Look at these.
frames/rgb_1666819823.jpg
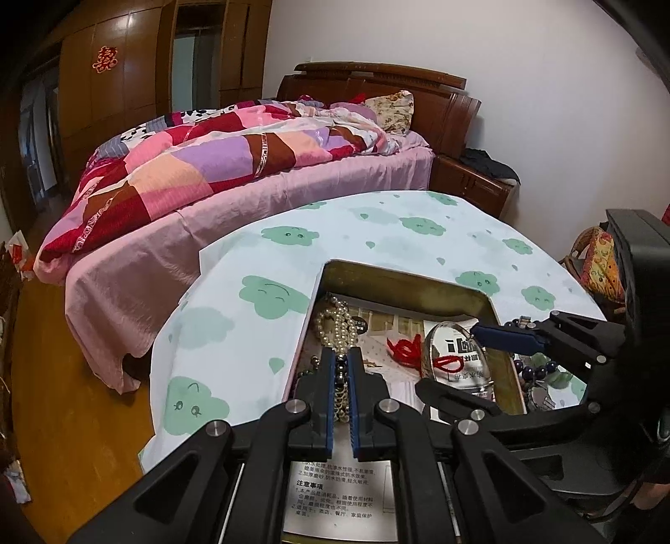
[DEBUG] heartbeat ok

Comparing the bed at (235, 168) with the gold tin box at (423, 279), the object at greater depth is the bed.
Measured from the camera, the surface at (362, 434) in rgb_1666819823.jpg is 6.9 centimeters away.
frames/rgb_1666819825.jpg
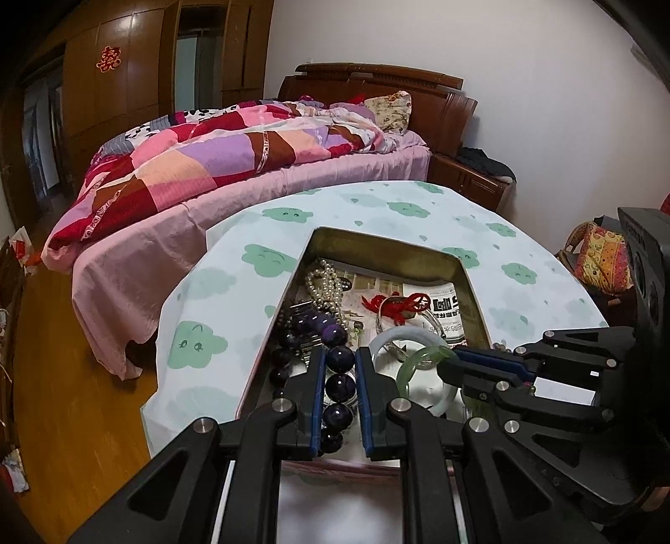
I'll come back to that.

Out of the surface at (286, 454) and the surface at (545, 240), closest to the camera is the surface at (286, 454).
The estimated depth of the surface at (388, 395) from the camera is 8.5 centimeters.
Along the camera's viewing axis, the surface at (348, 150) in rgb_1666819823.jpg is 105.1 centimeters out.
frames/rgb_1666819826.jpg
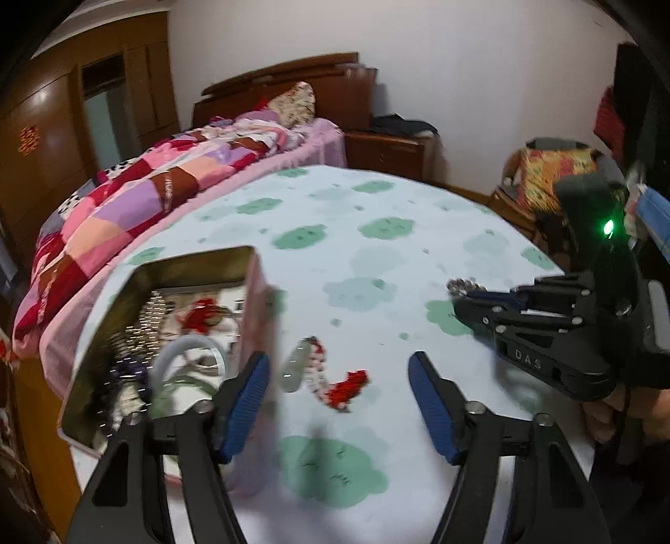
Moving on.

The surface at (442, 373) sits 16.7 centimeters from the camera.
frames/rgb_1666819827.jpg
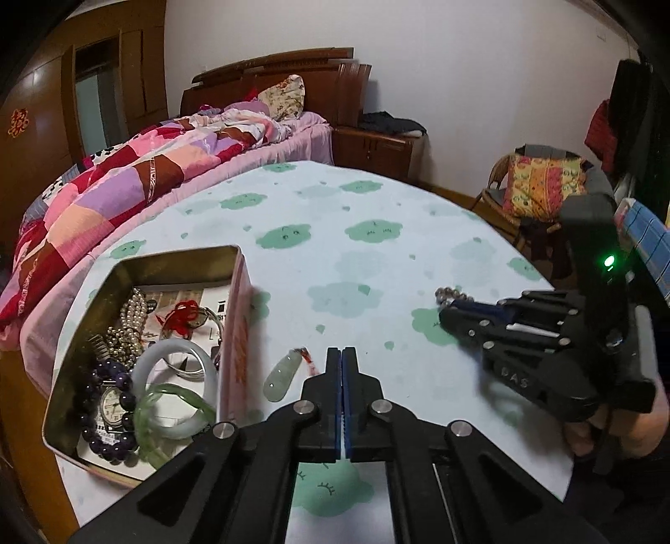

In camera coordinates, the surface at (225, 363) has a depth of 13.0 centimeters.
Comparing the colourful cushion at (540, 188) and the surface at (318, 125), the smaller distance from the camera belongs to the colourful cushion at (540, 188).
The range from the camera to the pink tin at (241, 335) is 17.3 centimeters.
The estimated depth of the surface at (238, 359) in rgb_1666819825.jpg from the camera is 16.8 centimeters.
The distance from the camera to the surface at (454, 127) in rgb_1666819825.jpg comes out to 134.1 centimeters.
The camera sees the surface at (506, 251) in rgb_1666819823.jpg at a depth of 33.7 centimeters.
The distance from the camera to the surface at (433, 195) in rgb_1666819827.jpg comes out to 37.8 centimeters.
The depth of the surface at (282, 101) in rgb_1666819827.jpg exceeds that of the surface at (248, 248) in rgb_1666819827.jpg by 106.0 centimeters.
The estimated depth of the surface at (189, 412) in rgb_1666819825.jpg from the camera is 13.2 centimeters.
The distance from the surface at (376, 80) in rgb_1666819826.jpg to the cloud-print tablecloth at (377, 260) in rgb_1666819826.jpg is 183.2 centimeters.
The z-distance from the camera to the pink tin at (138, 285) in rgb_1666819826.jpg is 21.4 centimeters.
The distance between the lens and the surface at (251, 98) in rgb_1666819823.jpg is 250.8 centimeters.
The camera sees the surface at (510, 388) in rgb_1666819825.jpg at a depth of 9.9 centimeters.
